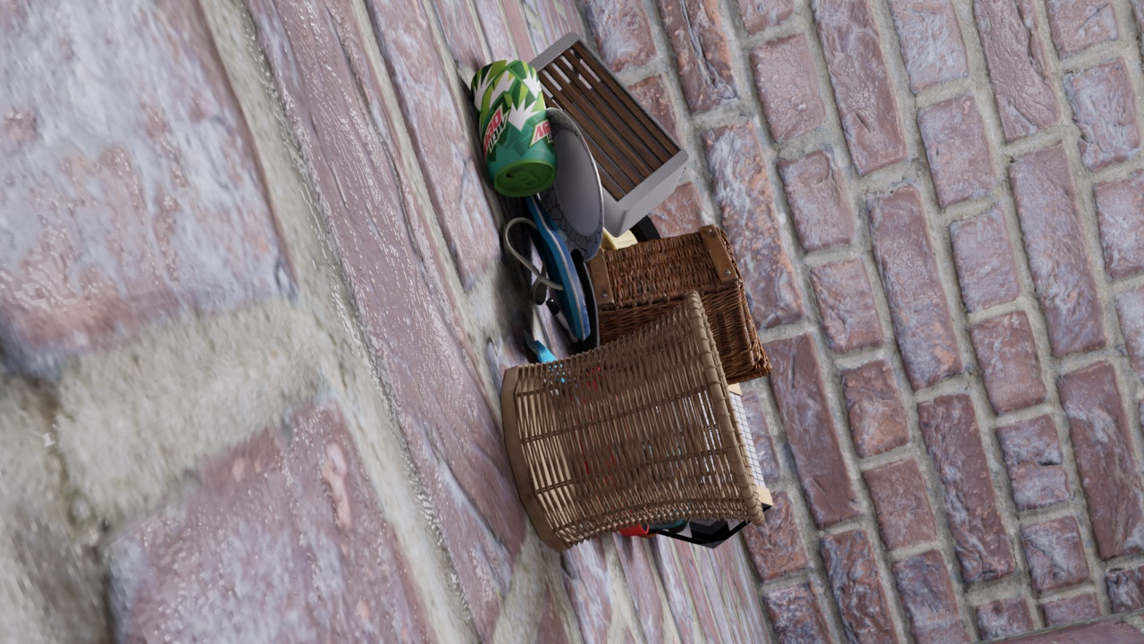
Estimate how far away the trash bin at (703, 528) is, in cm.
133.0
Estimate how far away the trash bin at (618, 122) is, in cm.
108.9
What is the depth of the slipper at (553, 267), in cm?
95.8
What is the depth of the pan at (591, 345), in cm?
101.1
